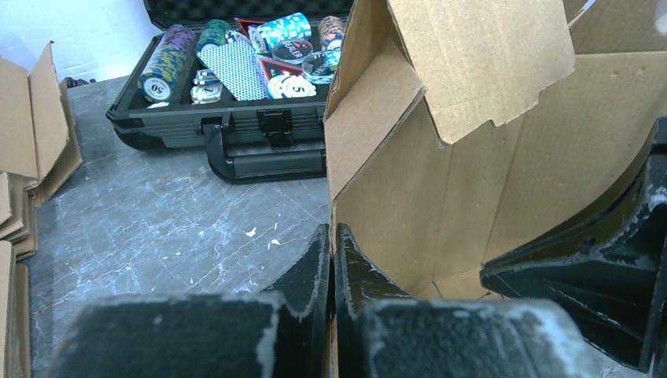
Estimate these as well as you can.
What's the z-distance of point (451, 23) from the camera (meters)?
approximately 0.100 meters
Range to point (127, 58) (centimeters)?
approximately 49.9 centimeters
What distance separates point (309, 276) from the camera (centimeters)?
approximately 8.9 centimeters
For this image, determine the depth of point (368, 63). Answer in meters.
approximately 0.118 meters
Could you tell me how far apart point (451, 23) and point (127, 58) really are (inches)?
approximately 21.6 inches
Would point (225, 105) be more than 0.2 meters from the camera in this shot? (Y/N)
Y
